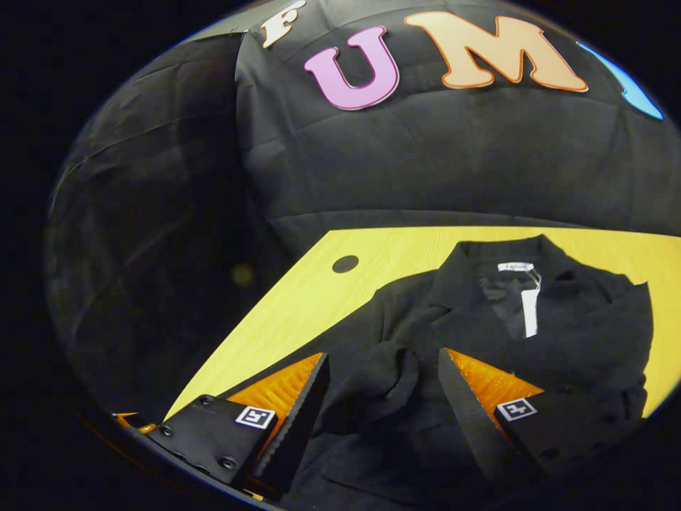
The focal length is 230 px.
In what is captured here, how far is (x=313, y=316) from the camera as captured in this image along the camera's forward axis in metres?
0.301

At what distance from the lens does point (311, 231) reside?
852 mm

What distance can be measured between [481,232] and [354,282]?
0.771ft

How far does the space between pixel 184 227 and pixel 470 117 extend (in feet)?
2.667

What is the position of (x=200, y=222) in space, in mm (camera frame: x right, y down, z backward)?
(-457, -131, -652)

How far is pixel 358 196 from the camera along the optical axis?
0.665 metres

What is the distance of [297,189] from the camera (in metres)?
0.772

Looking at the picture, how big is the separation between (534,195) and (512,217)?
85 millimetres

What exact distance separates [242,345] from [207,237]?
53.0 centimetres

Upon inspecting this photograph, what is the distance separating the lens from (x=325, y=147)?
0.628m

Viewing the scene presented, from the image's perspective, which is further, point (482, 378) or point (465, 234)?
point (465, 234)

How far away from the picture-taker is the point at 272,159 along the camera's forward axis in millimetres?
749

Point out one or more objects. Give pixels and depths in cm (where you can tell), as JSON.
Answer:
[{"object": "white label", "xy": [515, 267]}, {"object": "white tag", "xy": [530, 311]}, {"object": "pale yellow wooden table", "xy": [381, 263], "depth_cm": 35.0}, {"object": "garment", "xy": [508, 334]}]

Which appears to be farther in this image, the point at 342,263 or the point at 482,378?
the point at 342,263

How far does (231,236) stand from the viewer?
768 millimetres

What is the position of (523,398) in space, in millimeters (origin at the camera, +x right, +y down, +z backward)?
(71, 65, -54)

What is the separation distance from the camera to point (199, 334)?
24.66 inches

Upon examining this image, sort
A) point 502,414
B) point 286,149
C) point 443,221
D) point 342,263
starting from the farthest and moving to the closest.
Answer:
1. point 286,149
2. point 443,221
3. point 342,263
4. point 502,414
